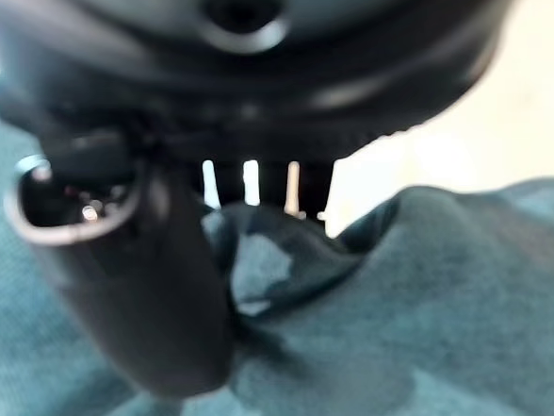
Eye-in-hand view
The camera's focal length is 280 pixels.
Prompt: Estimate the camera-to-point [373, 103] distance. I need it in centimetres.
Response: 5.9 cm.

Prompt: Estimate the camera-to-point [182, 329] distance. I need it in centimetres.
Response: 6.9 cm.

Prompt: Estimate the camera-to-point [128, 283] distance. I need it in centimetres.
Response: 5.9 cm.

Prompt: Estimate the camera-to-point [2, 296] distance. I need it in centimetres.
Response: 8.4 cm.

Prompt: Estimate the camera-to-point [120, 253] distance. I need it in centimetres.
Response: 5.5 cm.

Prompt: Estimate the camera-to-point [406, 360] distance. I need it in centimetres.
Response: 8.6 cm.

